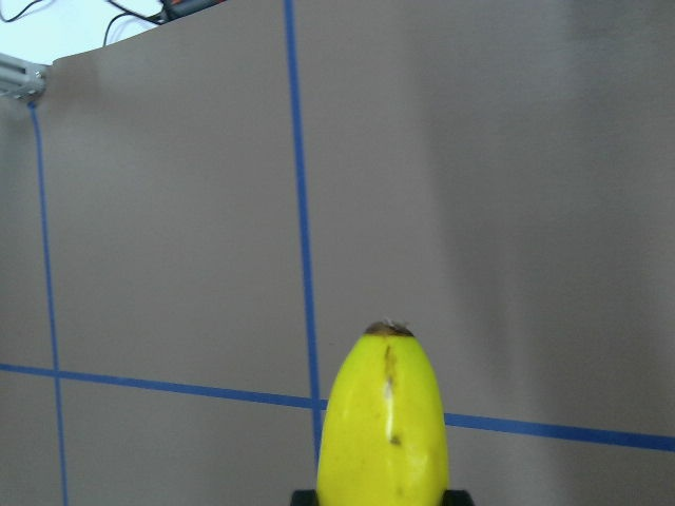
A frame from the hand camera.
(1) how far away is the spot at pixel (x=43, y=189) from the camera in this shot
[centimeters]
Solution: 65.7
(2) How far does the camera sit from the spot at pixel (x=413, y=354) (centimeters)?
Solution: 15.6
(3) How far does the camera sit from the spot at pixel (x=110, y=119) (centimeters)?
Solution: 58.5
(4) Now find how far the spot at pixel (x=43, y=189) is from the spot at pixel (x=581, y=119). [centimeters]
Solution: 65.0
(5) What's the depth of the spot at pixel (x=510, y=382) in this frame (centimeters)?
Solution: 37.7
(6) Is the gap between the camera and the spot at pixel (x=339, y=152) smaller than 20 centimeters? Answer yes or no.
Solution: no
